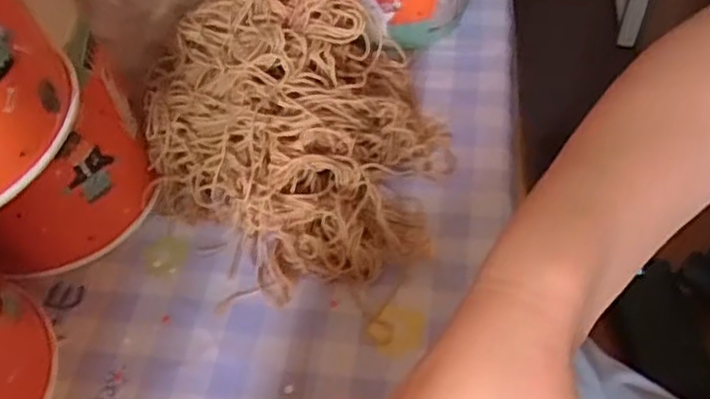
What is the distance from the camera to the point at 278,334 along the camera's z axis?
17.15 inches

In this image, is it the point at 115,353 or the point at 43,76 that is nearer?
the point at 43,76

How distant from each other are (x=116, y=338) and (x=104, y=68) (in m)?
0.169

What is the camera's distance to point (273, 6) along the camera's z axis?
500 mm

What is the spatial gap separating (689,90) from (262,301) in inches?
10.97

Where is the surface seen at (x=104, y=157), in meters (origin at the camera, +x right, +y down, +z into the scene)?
(-0.158, -0.027, 0.453)

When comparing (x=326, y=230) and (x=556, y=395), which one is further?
(x=326, y=230)

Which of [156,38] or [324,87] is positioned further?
[156,38]

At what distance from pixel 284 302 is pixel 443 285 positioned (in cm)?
10.0

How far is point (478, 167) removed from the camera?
0.516 m

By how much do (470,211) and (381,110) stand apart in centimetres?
9.6

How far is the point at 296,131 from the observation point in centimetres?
46.2

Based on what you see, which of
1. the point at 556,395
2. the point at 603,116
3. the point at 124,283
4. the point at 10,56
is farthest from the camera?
the point at 124,283

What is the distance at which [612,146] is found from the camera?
249mm

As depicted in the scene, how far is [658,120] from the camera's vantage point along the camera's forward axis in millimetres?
259

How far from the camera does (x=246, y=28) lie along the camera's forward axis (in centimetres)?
49.5

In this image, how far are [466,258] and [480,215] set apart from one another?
0.038 metres

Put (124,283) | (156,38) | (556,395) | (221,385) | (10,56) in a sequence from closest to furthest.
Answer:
(556,395)
(10,56)
(221,385)
(124,283)
(156,38)

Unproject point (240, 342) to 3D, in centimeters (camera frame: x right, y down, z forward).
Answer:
(-6.9, 8.6, 43.3)

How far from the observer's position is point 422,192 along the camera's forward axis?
50.3cm

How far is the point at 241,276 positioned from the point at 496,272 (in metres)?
0.271

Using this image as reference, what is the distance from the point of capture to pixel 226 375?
0.417 m

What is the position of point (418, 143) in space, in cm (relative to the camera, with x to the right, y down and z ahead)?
(4.6, -4.0, 51.9)
